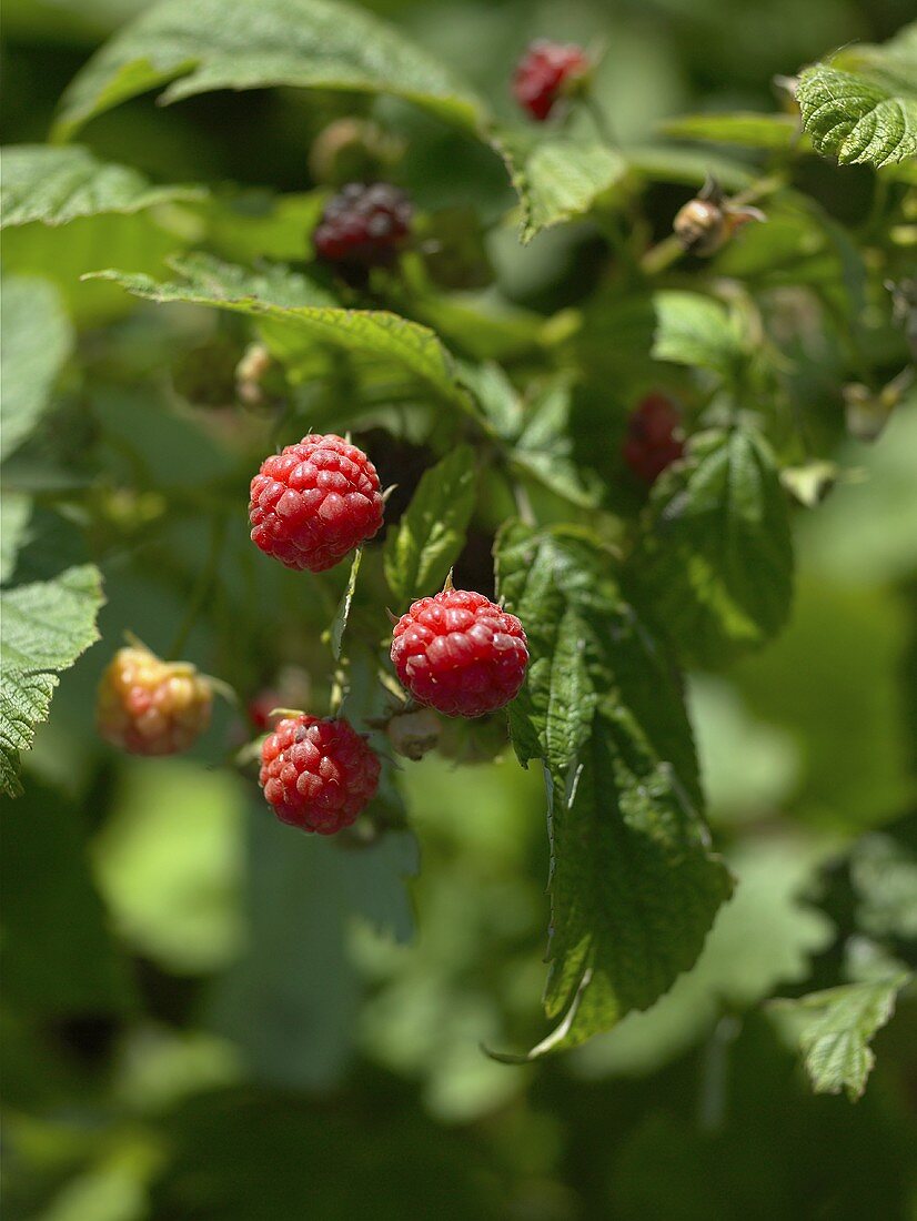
1. Edge to edge, how wide is the unripe yellow raspberry at (151, 704)? (in meters) Format: JSON
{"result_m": 0.016}
2. i wonder if the raspberry at (461, 654) is wider than 0.033 metres
Format: JSON
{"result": false}
3. please estimate depth for the green leaf at (606, 786)
(in meters) Format: JSON
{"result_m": 0.253}
4. At what distance from the camera does the unripe yellow raspberry at (151, 704) appear? (in meters) Format: JSON
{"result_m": 0.273}
5. Please determine how far apart the green leaf at (606, 786) and the raspberry at (461, 654) are. (in meters) Format: JSON
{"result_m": 0.039}
